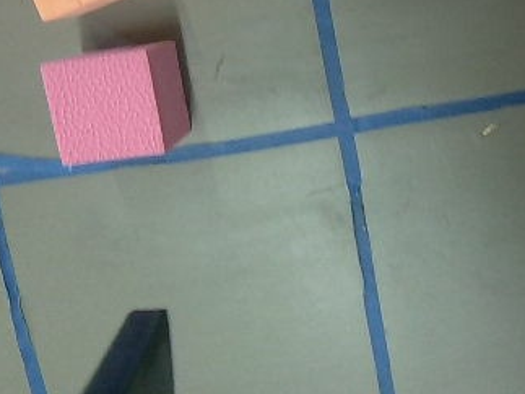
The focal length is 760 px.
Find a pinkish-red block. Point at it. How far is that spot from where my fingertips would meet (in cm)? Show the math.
Where the fingertips would meet: at (399, 319), depth ≈ 15.9 cm
Pinkish-red block: at (116, 100), depth ≈ 41.4 cm
Forward = object depth − fingertip depth = 41.4 − 15.9 = 25.5 cm
Right of the fingertips ≈ -13.6 cm
Down from the fingertips ≈ -5.7 cm
Distance = √(forward² + right² + down²) = √(25.5² + (-13.6)² + (-5.7)²) = 29.5 cm
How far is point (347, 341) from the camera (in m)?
0.508
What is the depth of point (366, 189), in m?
0.482
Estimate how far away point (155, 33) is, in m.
0.464
